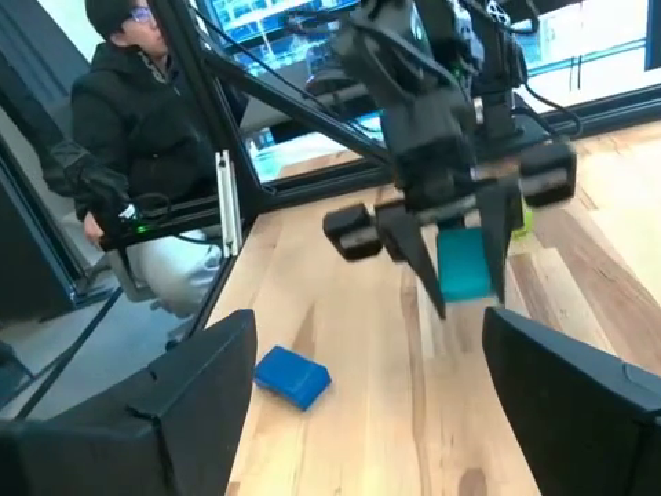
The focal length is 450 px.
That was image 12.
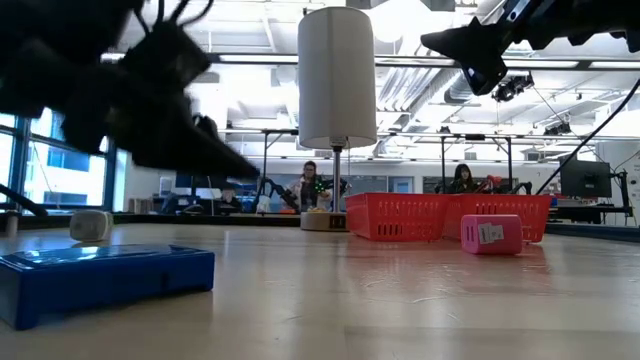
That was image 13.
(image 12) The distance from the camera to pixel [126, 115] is 132.1 centimeters.
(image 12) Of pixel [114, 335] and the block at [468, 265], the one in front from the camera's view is the block at [468, 265].
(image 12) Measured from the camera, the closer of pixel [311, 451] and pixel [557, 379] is pixel [557, 379].
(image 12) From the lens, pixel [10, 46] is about 228.5 centimeters away.
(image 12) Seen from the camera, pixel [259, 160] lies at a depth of 67.3 centimeters.
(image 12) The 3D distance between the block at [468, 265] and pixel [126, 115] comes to 129.8 centimeters.
